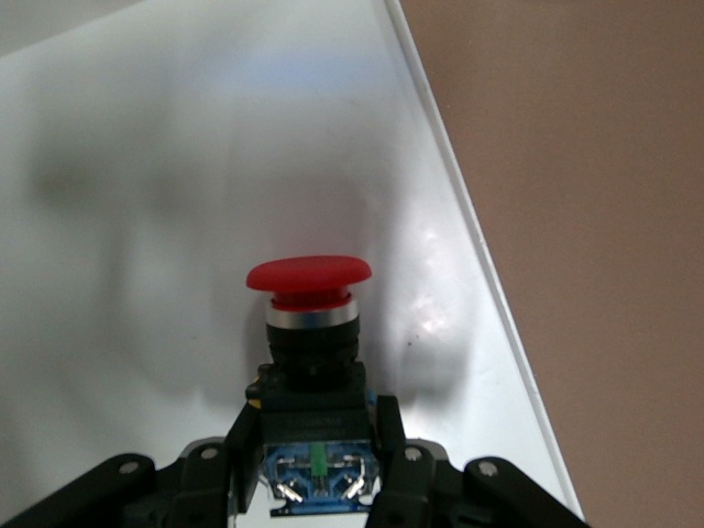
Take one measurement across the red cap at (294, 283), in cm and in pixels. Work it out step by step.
Actual size ≈ 3.7 cm
Opposite edges: (250, 287), (364, 279)
Size in the image = √((364 − 250)² + (287 − 279)²) = 114 px
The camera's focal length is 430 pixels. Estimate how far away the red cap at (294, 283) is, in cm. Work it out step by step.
Depth = focal length × actual size / size in the image = 430 × 3.7 / 114 = 14.0 cm
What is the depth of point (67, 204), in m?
0.16
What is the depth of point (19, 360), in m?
0.17
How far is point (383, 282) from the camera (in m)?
0.16
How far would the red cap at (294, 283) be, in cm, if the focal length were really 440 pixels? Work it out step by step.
Depth = focal length × actual size / size in the image = 440 × 3.7 / 114 = 14.3 cm
